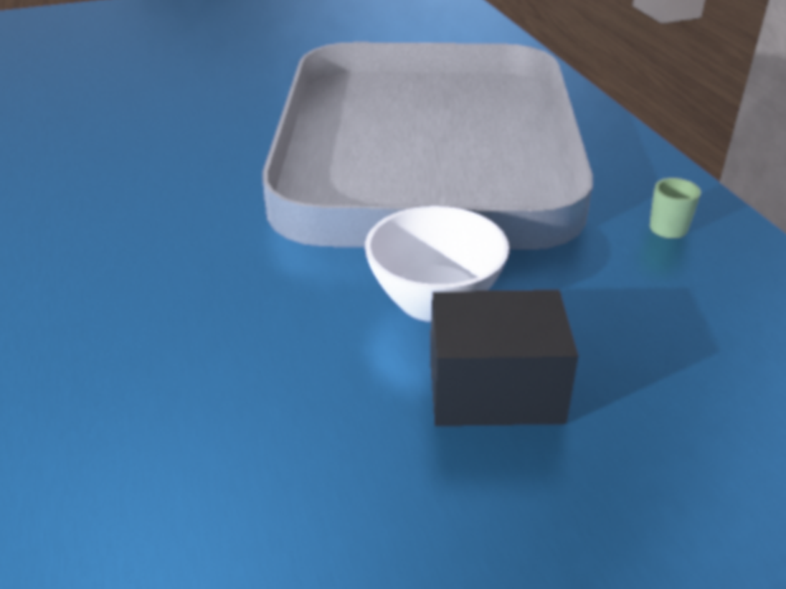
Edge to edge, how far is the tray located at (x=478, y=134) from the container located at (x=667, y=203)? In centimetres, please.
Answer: 4.9
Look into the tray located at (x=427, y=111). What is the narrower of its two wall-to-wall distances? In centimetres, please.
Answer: 25.9
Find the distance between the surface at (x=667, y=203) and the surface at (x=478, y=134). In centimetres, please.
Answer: 21.8
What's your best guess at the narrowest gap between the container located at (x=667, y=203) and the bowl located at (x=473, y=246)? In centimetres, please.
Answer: 14.7
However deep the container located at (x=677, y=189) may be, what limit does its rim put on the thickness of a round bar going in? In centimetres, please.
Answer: 3.0
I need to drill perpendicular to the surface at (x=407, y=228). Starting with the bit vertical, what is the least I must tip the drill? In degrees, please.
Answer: 70
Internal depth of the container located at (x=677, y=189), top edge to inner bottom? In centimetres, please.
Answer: 3.1
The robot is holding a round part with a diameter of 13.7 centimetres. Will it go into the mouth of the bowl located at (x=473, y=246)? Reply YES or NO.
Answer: NO
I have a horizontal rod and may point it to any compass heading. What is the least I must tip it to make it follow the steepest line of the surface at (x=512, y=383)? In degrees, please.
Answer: 90
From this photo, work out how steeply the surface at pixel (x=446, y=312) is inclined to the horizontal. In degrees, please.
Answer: 0
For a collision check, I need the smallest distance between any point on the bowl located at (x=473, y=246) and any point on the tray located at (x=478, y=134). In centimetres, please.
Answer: 1.7
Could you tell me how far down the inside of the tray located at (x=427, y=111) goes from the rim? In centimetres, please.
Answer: 3.2
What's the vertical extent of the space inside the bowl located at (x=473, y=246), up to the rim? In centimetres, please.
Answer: 3.9
